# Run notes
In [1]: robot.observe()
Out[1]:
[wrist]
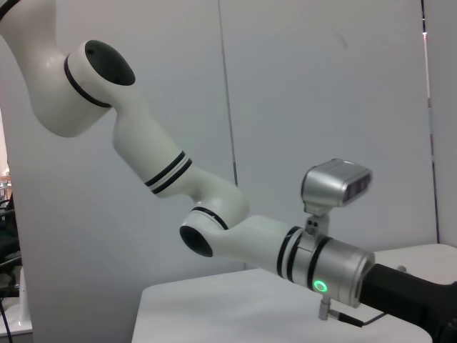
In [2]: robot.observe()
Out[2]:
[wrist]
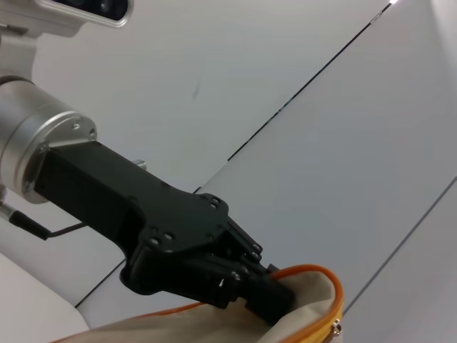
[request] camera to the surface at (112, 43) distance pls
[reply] around 68.3 cm
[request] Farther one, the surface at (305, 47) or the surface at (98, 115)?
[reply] the surface at (305, 47)
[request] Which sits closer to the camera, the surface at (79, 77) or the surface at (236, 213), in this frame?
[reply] the surface at (79, 77)
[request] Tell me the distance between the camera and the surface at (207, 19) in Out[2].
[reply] around 75.2 cm
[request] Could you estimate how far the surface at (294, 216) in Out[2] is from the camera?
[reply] around 79.5 cm
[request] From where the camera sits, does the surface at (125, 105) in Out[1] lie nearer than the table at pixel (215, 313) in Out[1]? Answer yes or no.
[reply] yes
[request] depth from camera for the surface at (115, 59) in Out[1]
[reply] around 49.9 cm
